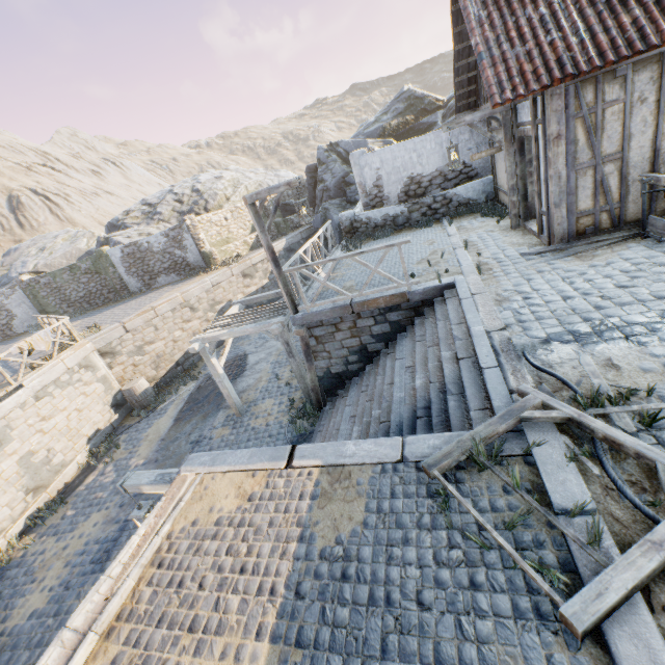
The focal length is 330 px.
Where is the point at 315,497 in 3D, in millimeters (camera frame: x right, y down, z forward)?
(-181, 1740, 3514)

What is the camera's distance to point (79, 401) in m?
12.4

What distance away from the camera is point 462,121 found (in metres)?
7.97

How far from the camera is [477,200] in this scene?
1189 cm

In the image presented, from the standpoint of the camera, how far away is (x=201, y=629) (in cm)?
274

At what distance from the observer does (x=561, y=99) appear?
5832mm

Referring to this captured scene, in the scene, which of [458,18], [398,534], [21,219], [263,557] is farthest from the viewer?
[21,219]

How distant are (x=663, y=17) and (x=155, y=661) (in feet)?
34.3

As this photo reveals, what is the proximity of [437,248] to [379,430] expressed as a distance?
601cm

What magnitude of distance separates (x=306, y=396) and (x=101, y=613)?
24.1 ft

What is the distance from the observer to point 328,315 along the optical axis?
8.23 meters

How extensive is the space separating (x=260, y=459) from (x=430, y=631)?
2.58 m

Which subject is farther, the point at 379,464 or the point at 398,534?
the point at 379,464

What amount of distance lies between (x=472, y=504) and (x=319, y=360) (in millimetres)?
6408

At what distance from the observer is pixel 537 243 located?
7551 mm

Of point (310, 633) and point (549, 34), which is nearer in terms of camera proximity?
point (310, 633)

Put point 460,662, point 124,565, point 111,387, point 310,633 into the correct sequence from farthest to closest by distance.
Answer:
point 111,387, point 124,565, point 310,633, point 460,662

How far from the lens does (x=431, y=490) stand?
124 inches

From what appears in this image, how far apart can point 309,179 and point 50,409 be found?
2122 centimetres

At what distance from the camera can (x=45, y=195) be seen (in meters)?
46.4

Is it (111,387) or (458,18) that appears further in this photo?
(111,387)

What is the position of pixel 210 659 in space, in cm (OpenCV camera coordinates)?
(-93, 249, 253)

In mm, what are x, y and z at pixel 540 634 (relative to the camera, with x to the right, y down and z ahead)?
(1306, 1892, 2084)
